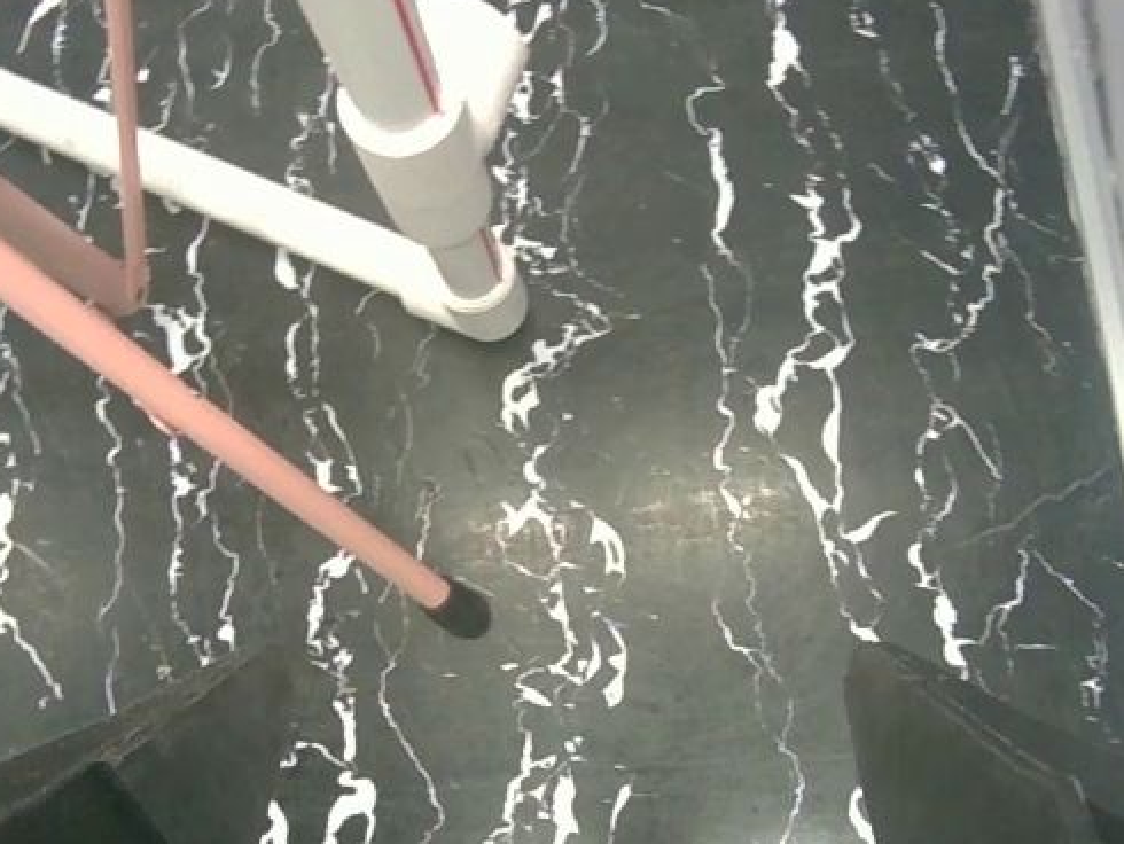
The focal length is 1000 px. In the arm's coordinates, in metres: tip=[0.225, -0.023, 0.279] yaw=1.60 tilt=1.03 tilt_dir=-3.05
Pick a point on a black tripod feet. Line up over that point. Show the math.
Black tripod feet: pixel (459, 613)
Where the gripper would land: (637, 679)
Offset right in the picture ≈ -0.074 m
Offset up in the picture ≈ 0.028 m
Picture right, in the arm's axes = (cos(yaw), sin(yaw)) = (cos(1.60), sin(1.60)) = (-0.029, 1.000)
Picture up, in the arm's axes = (-sin(yaw), cos(yaw)) = (-1.000, -0.029)
Move = offset right × picture right + offset up × picture up = -0.074 × (-0.029, 1.000) + 0.028 × (-1.000, -0.029) = (-0.026, -0.075) m
Goal = tip + move = (0.225, -0.023) + (-0.026, -0.075) = (0.199, -0.098) m
Length of the move = √((-0.026)² + (-0.075)²) = 0.079 m
Lined up before the move (within 0.02 m)? 0.079 ≥ 0.02, so no
